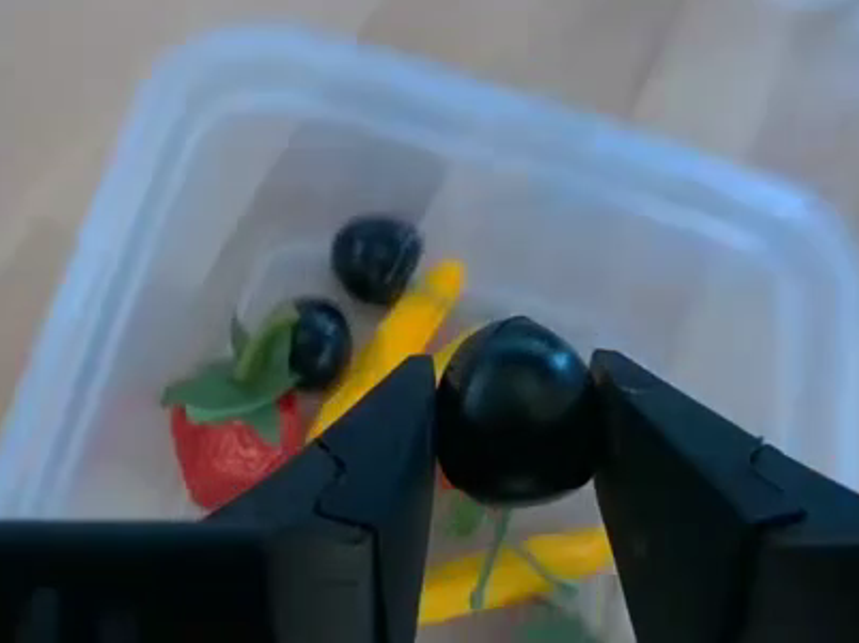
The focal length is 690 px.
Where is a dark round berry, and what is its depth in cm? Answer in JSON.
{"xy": [516, 406], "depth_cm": 8.6}
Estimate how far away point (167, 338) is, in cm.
18.0
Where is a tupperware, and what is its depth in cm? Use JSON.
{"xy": [167, 152], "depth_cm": 19.4}
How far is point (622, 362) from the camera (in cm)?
10.0
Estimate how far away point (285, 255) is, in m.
0.192
